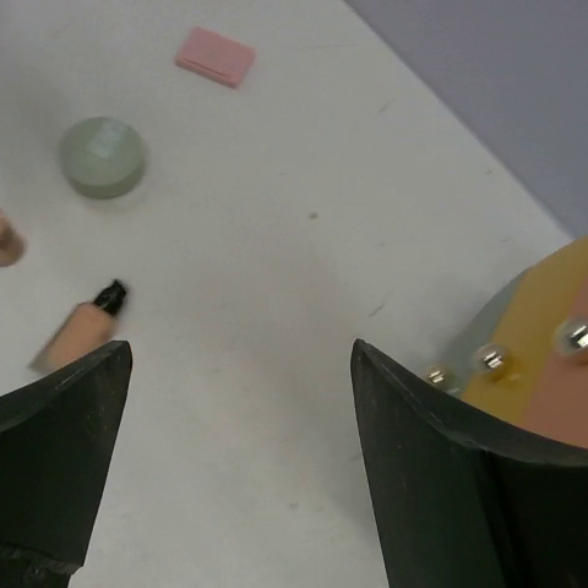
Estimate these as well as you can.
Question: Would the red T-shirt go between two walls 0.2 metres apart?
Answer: Not in the image.

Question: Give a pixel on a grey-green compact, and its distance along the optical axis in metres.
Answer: (103, 157), 0.452 metres

